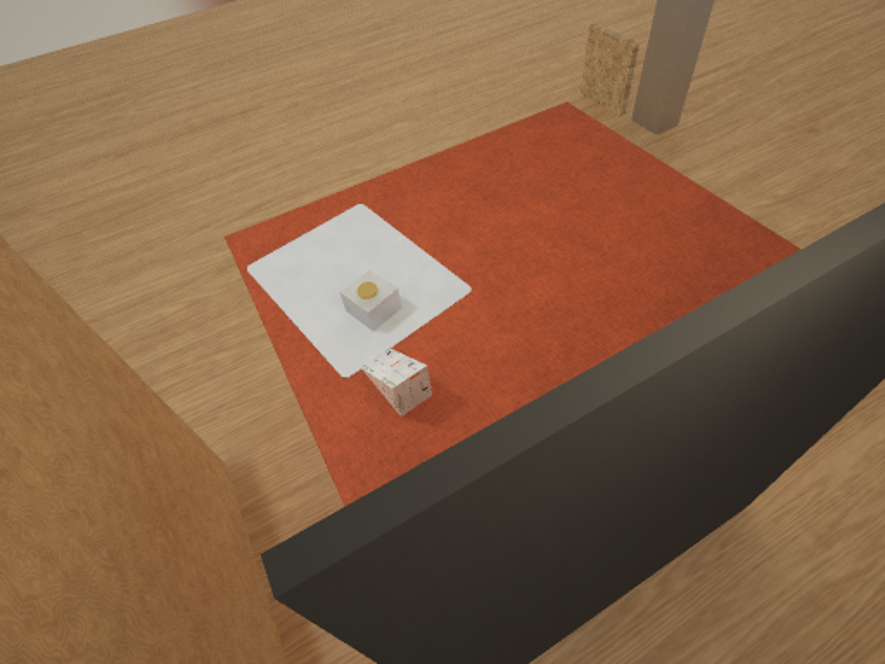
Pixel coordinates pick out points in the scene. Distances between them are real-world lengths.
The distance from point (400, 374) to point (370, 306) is 16.1 cm.
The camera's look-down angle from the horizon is 51 degrees.
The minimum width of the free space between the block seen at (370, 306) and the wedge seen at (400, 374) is 5.0 cm.
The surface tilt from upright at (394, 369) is 56 degrees.
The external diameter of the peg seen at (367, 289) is 3.5 cm.
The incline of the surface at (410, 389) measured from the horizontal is 89 degrees.
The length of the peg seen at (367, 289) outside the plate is 0.6 cm.
